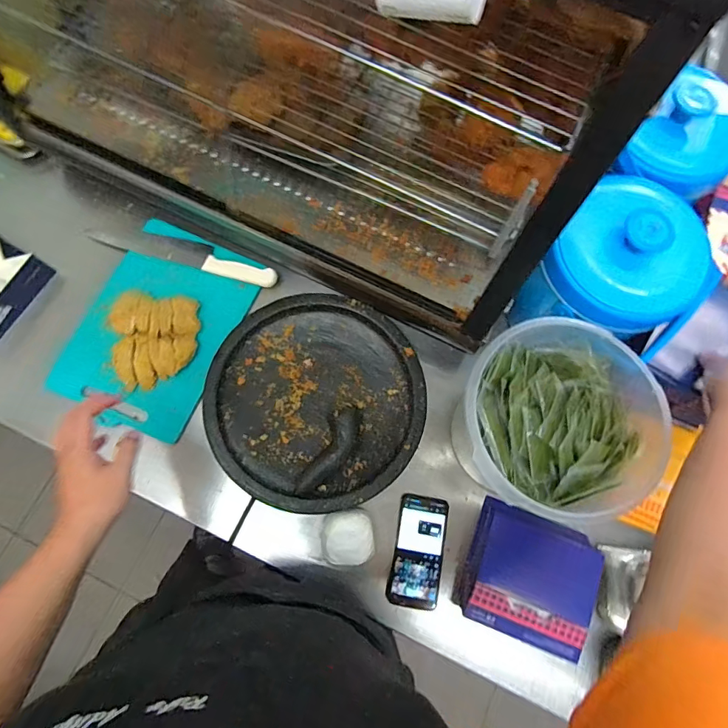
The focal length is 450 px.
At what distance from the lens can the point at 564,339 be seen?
64.8cm

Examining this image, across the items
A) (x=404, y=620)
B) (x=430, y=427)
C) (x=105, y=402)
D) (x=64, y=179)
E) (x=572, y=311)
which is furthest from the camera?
(x=64, y=179)

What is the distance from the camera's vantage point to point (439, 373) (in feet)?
2.672

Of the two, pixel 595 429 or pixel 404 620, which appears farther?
pixel 404 620

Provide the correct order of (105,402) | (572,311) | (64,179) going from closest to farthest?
(105,402) < (572,311) < (64,179)

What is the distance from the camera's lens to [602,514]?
53.2cm

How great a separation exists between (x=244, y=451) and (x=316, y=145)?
1.587ft

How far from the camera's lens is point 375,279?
2.386 ft

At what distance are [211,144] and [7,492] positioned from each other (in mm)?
1593

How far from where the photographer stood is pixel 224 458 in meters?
0.704

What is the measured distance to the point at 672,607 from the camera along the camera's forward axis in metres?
0.390

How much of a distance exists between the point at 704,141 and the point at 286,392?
2.414 ft

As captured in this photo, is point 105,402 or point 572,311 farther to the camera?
point 572,311

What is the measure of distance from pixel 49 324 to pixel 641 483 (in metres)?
1.382

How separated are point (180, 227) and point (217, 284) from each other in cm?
12.3

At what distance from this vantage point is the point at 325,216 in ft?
2.411

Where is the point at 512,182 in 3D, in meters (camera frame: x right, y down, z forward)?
(0.176, -0.215, 0.539)

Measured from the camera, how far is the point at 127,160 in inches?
30.46

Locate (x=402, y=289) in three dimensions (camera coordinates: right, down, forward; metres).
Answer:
(0.062, -0.119, 0.720)

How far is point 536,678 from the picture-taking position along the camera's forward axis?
692mm

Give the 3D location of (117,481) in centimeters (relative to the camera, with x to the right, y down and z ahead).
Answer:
(-27.9, 13.3, 51.4)

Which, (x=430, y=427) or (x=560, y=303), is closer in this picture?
(x=560, y=303)

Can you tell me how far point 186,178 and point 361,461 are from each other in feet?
1.765
